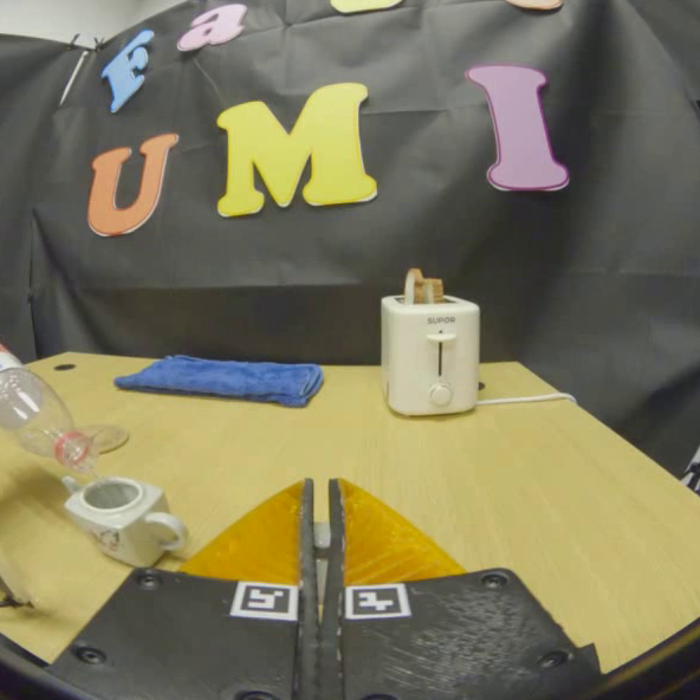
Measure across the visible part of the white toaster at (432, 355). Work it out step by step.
True size ≈ 12.4 cm
Edge pixels: (382, 355), (478, 355)
Size in pixels = 478 - 382 = 96 px
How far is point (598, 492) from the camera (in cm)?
22.5
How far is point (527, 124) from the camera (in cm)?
50.9
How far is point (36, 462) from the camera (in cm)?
29.3
